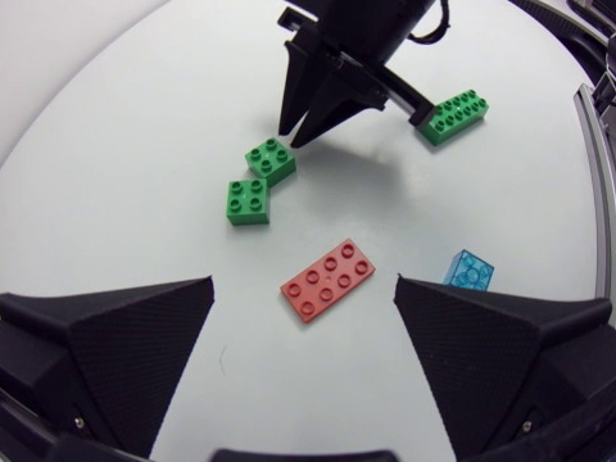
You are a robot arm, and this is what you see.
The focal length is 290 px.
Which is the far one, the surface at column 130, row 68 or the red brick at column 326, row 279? The surface at column 130, row 68.
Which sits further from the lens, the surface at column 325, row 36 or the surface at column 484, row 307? The surface at column 325, row 36.
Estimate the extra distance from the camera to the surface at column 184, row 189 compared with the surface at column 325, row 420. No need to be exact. 0.08 m.
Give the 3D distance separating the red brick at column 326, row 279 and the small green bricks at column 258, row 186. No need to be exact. 0.09 m.
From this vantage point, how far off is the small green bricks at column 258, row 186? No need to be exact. 0.22 m.
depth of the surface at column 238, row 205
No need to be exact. 0.22 m.
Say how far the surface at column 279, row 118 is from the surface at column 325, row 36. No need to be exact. 0.11 m.
